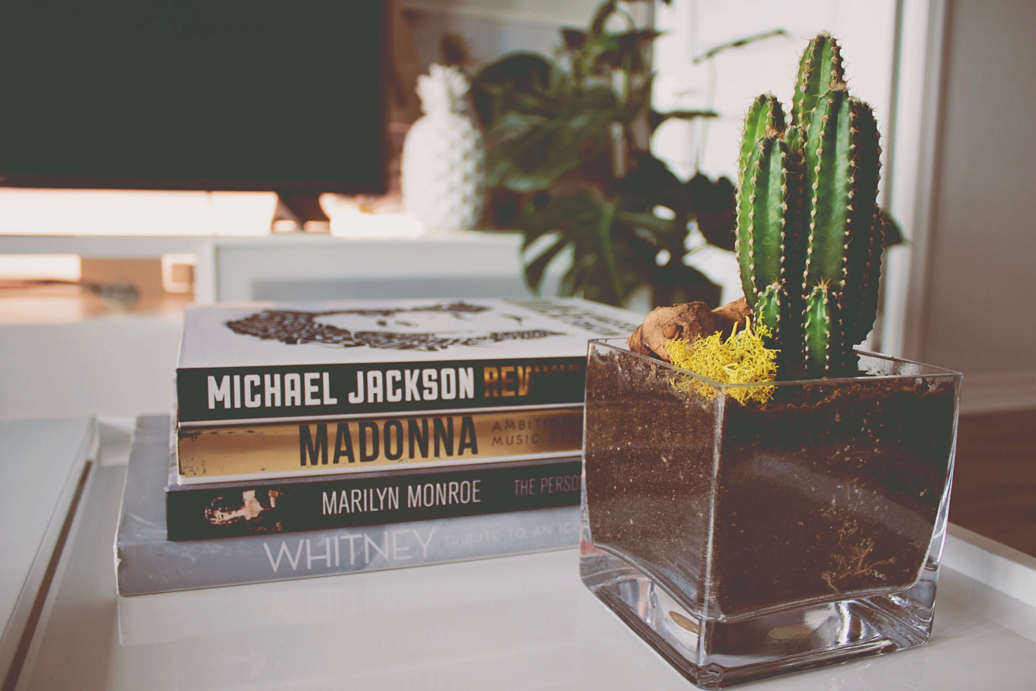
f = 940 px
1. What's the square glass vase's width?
~10.0 cm
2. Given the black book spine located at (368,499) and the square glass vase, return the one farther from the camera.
the black book spine
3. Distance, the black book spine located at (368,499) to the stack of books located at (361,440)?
~2.5 cm
